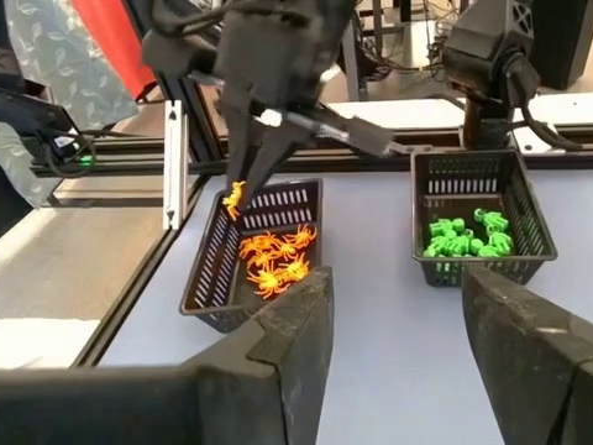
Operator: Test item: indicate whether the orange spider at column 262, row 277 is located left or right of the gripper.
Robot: left
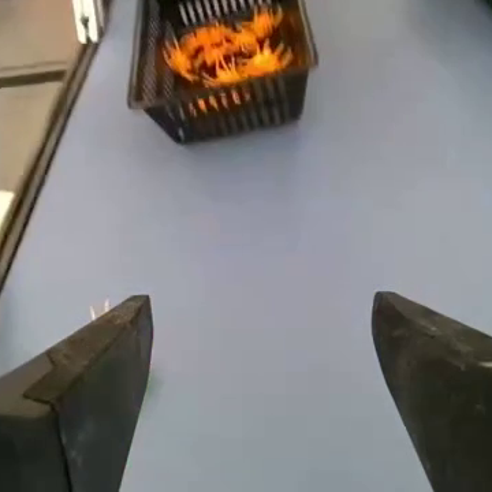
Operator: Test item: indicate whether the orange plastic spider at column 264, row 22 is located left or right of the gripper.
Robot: right
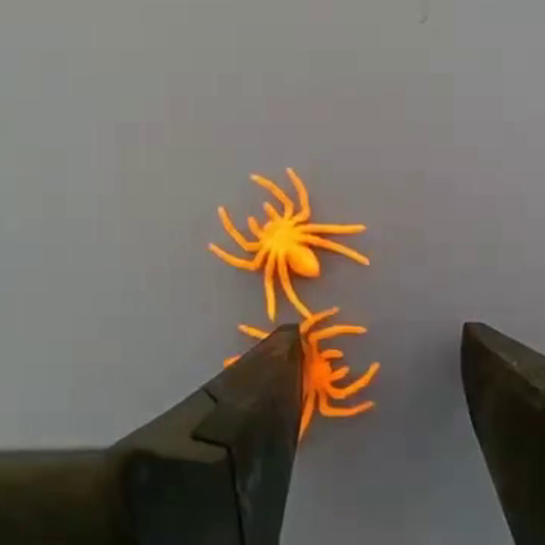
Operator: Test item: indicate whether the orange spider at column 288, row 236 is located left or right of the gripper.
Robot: left
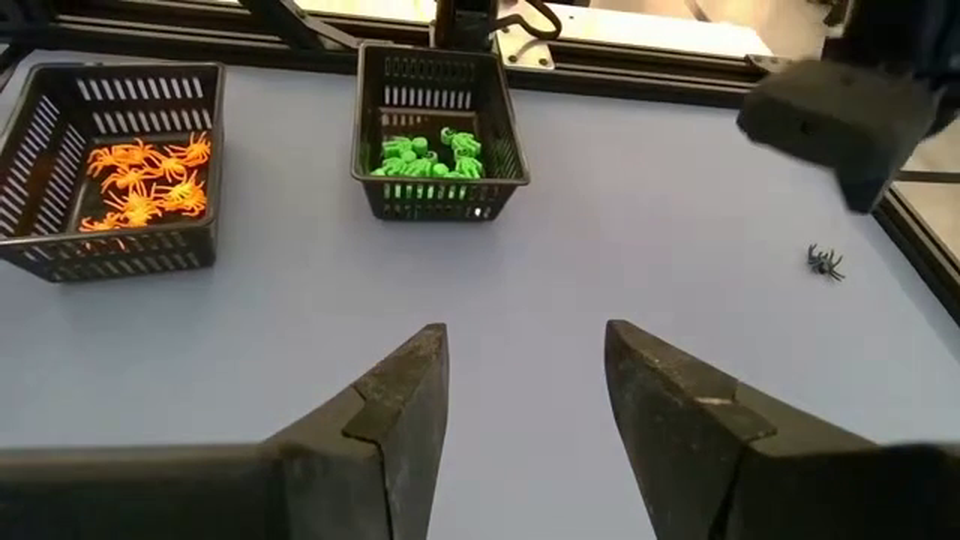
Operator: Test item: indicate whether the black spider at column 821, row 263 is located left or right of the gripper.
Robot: right
